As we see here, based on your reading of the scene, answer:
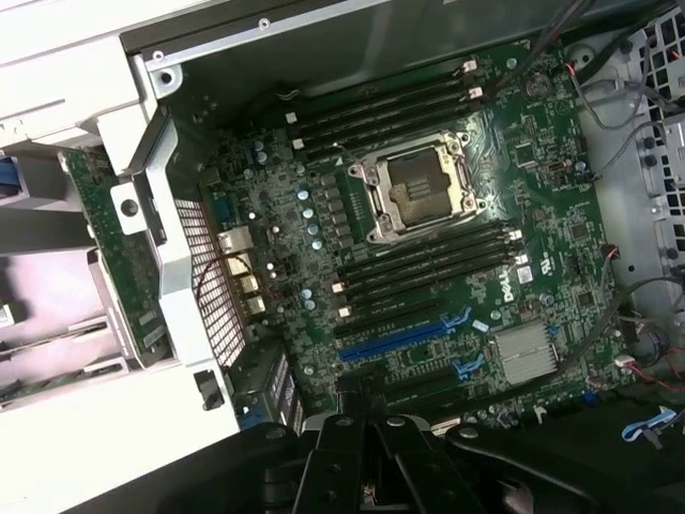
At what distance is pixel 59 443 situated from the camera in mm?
380

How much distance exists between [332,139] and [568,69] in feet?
0.631

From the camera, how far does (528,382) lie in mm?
364

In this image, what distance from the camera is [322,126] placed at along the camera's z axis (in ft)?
1.105

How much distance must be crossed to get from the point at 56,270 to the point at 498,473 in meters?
0.384

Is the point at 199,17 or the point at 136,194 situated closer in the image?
the point at 199,17

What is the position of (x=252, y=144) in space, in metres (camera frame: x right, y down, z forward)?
(-0.072, -0.096, 0.340)

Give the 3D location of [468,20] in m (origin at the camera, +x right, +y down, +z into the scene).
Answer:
(0.084, -0.160, 0.276)

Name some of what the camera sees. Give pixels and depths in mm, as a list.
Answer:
- motherboard (322,214): 346 mm
- empty processor socket (417,185): 343 mm

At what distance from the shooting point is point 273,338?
1.154ft

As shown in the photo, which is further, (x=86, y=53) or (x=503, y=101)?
(x=503, y=101)

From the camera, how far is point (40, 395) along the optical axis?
35.4 cm

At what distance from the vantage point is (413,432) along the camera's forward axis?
0.343 feet

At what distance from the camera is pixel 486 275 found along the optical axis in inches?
13.98

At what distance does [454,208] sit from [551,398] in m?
0.190

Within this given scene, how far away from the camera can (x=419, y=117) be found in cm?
33.8

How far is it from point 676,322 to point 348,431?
0.393 meters

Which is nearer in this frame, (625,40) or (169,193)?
(169,193)
